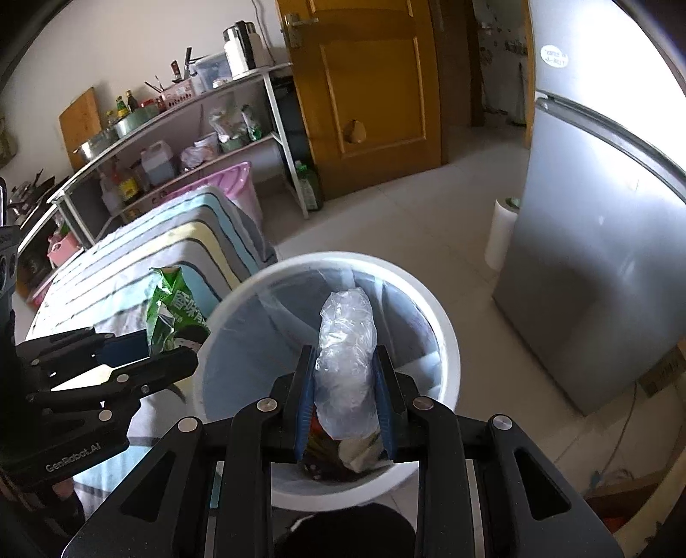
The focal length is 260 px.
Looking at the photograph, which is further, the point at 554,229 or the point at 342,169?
the point at 342,169

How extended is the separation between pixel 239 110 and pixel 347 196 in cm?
71.2

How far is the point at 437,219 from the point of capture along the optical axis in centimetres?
106.9

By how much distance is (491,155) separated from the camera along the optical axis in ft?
5.023

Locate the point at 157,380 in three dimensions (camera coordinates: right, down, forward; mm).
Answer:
(-92, 46, 103)

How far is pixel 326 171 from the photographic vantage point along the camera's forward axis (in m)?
1.191

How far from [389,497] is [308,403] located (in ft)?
1.881

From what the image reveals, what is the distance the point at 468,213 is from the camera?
1.073 metres

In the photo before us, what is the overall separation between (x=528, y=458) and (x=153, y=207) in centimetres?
157.3

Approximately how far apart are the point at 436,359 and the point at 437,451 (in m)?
0.156

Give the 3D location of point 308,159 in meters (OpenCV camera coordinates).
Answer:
(-0.160, -0.621, 1.152)

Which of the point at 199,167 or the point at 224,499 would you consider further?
the point at 199,167

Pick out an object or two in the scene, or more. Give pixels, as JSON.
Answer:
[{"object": "crumpled clear plastic bag", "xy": [347, 344]}]

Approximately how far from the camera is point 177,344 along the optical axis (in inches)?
4.82

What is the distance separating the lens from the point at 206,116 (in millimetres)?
1028

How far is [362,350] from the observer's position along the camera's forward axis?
0.107m

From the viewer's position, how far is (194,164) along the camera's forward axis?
3.415 feet

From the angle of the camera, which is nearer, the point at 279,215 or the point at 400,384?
the point at 400,384
